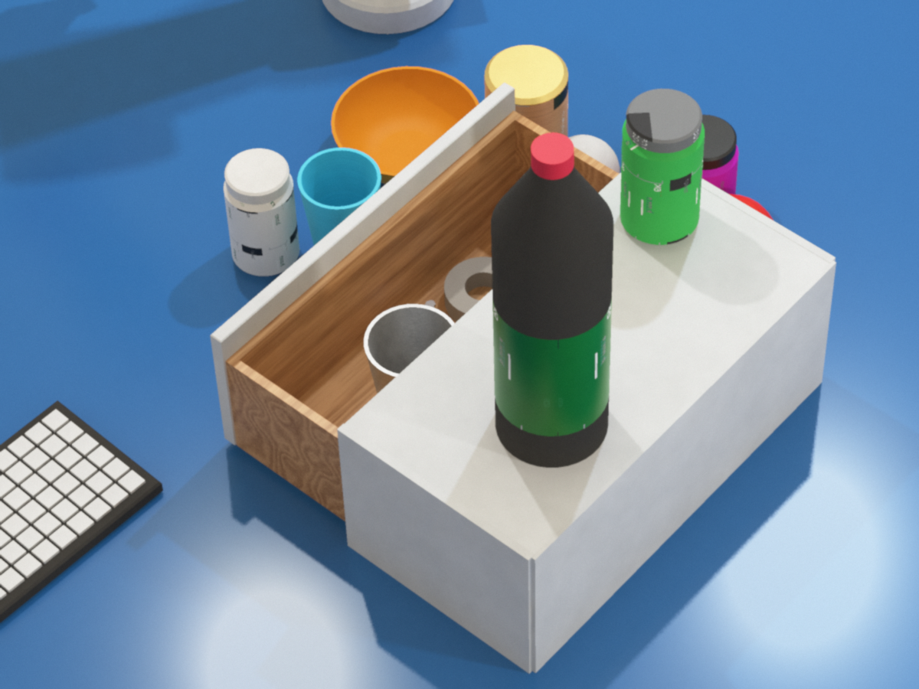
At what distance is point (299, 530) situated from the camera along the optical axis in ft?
7.792

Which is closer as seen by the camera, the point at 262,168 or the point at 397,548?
the point at 397,548

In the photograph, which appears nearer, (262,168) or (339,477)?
(339,477)

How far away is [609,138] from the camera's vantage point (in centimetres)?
264.6

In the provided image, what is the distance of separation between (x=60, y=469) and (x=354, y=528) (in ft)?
0.849

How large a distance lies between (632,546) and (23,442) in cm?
52.1

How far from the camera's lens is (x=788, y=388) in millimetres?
2403

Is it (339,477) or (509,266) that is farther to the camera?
(339,477)

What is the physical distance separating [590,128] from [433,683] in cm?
61.4

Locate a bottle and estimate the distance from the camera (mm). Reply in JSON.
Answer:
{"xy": [551, 310], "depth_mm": 2069}

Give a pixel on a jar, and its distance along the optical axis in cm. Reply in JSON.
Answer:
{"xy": [662, 167], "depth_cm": 227.6}

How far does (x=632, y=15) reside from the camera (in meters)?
2.746

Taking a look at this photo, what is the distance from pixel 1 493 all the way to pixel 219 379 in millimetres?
207

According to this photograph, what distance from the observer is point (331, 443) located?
2.297 metres

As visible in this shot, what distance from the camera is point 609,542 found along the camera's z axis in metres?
2.262

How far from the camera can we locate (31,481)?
2.391 m

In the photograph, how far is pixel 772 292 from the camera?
232.1cm

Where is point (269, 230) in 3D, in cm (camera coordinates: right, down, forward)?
(-16.4, -9.8, 249.7)

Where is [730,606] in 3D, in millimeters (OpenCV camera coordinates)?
(217, 210, 2317)
